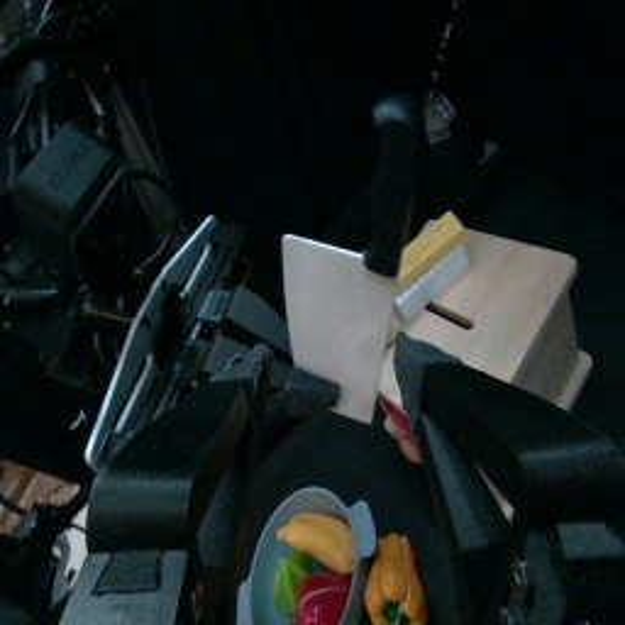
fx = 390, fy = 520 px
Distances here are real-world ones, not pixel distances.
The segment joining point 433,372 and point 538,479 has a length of 1.8 inches.
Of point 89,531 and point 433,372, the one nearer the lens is point 89,531.
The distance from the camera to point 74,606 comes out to 2.6 inches.
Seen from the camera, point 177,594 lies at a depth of 2.7 inches.
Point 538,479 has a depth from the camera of 2.8 inches.
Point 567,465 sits 2.8 inches from the camera.
